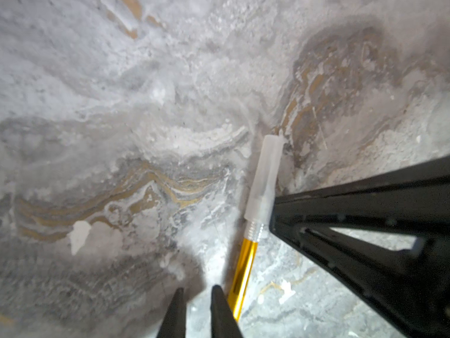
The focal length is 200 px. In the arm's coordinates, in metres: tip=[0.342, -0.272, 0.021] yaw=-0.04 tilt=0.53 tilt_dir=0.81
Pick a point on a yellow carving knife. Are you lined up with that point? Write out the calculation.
Yellow carving knife: pixel (242, 277)
Where the gripper would land: (195, 289)
Error right in the picture ~ 0.024 m
Error up in the picture ~ 0.003 m
Picture right, in the arm's axes = (cos(yaw), sin(yaw)) = (cos(-0.04), sin(-0.04)) = (0.999, -0.040)
Picture up, in the arm's axes = (-sin(yaw), cos(yaw)) = (0.040, 0.999)
Move = error right * picture right + error up * picture up = 0.024 * (0.999, -0.040) + 0.003 * (0.040, 0.999) = (0.024, 0.002) m
Target = tip + move = (0.342, -0.272) + (0.024, 0.002) = (0.366, -0.270) m
Length of the move = sqrt(0.024**2 + 0.002**2) = 0.024 m
Lined up (within 0.02 m)? 0.024 >= 0.02, so no
